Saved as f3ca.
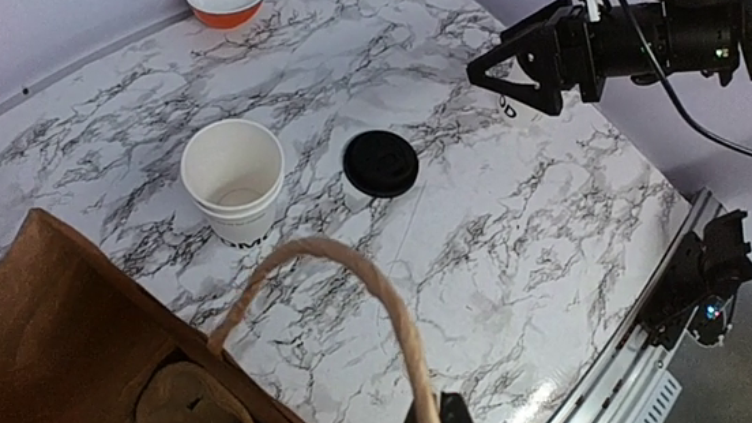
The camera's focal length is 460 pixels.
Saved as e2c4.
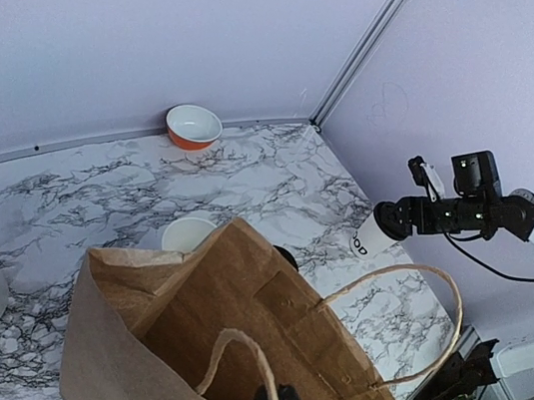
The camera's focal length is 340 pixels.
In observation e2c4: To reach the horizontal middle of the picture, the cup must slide left.
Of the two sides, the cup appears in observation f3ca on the left.
